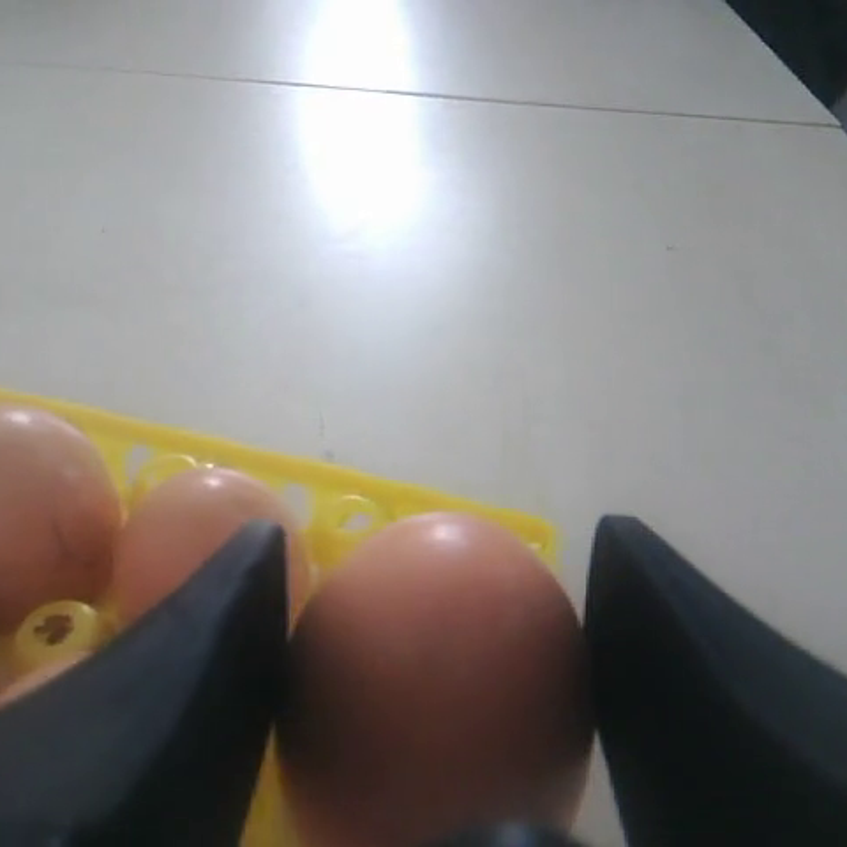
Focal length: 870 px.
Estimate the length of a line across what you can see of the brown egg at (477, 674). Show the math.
Physical span ≈ 3.8 cm
Edge pixels: (289, 692), (584, 664)
Span in pixels = √((584 − 289)² + (692 − 664)²) = 296 px
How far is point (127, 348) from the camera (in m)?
0.34
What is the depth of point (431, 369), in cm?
34.3
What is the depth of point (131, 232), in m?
0.40
